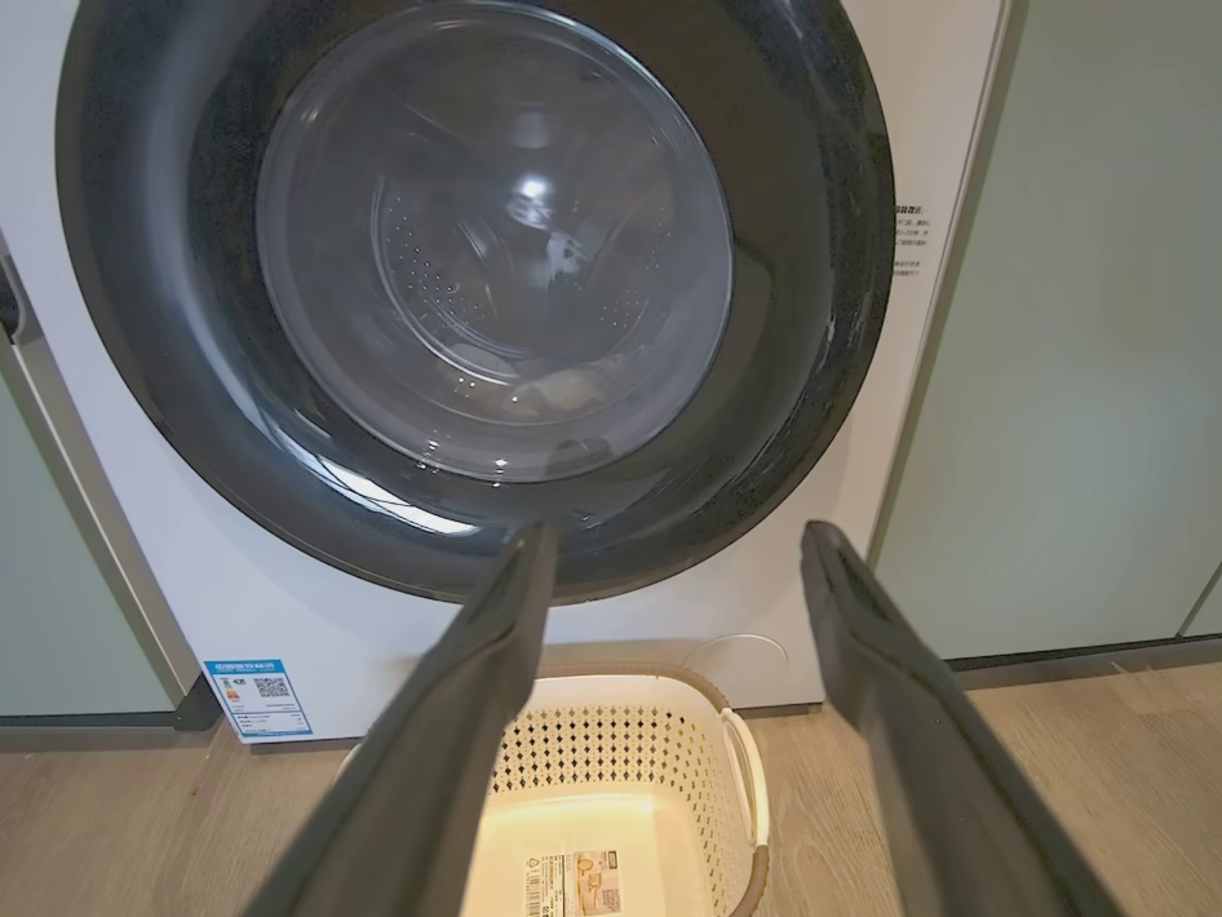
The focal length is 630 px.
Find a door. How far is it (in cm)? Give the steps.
Location: (155, 324)
Endpoints: (85, 302), (888, 302)
Apparent size = 888 − 85 = 803 px
Physical size ≈ 47.2 cm
Distance from the camera = focal length × physical size ÷ apparent size = 630 × 47.2 ÷ 803 = 37.0 cm
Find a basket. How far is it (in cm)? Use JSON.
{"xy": [632, 763], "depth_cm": 58.9}
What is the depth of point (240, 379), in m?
0.403
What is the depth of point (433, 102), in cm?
36.0
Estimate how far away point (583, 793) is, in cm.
59.0
